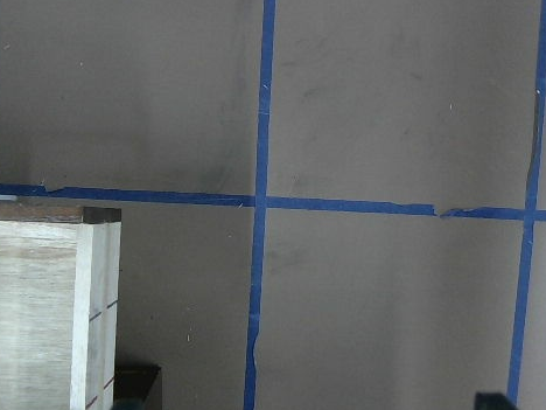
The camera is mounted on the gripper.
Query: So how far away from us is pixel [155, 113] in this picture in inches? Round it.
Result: It's 18 inches away.
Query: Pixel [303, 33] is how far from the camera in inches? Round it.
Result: 18 inches from the camera.
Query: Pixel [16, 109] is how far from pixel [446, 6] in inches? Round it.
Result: They're about 15 inches apart.
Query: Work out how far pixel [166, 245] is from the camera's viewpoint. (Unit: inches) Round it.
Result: Around 19 inches.
